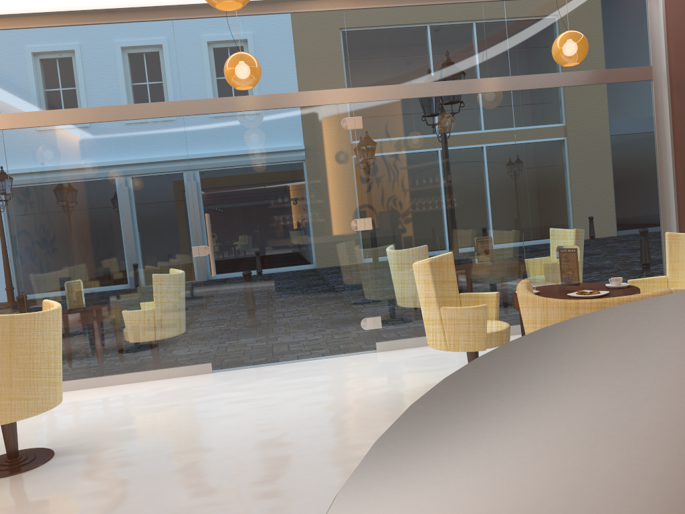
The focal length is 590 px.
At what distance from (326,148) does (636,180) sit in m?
3.29

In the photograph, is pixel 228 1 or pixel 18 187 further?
pixel 18 187

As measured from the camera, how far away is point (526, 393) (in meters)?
0.84

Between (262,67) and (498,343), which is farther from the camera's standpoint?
(262,67)

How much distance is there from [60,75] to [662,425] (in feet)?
19.6

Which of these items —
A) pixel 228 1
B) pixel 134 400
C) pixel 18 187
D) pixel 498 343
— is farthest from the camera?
pixel 18 187

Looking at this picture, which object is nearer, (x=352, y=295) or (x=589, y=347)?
(x=589, y=347)

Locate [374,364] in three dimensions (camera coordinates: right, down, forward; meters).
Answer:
(0.30, 1.00, 5.52)

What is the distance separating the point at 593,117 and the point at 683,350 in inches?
228

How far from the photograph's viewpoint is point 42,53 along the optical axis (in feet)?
18.0

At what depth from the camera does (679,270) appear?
15.2 ft

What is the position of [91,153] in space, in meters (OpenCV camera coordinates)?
(-2.36, -0.97, 5.57)

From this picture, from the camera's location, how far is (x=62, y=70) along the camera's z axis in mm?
5505

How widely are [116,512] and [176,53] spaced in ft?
13.7

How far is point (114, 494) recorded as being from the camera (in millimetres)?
3245

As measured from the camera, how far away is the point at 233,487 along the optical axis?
10.4 feet

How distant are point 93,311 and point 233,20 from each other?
10.1ft

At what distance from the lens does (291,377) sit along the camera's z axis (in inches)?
210

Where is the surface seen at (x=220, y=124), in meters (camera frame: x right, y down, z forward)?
(-1.17, -1.28, 5.70)

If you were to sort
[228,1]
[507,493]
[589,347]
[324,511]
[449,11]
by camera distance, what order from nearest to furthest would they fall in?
[507,493]
[589,347]
[324,511]
[228,1]
[449,11]

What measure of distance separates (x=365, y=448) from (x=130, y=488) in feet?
4.43

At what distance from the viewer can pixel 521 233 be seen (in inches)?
241

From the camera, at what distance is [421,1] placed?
19.2ft
